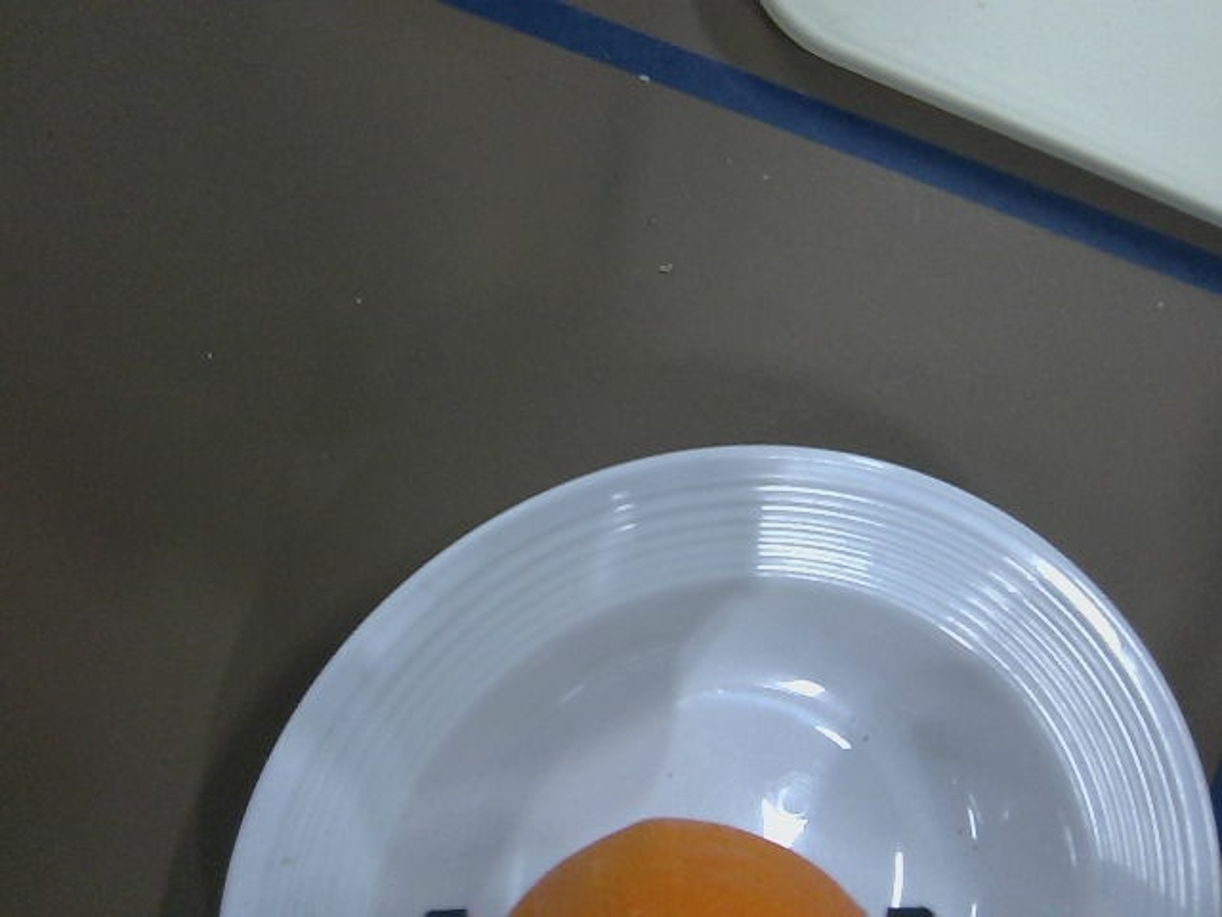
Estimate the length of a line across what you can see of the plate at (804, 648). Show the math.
True size ≈ 18.3 cm
Opposite edges: (317, 682), (1161, 682)
Size in pixels = 1161 - 317 = 844 px
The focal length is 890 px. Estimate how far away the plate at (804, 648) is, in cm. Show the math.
Distance from the camera = focal length × true size / size in pixels = 890 × 18.3 / 844 = 19.3 cm
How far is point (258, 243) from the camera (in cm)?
20.6
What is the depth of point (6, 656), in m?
0.202
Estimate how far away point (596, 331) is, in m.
0.216
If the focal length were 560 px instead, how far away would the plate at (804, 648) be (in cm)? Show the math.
Distance from the camera = focal length × true size / size in pixels = 560 × 18.3 / 844 = 12.1 cm
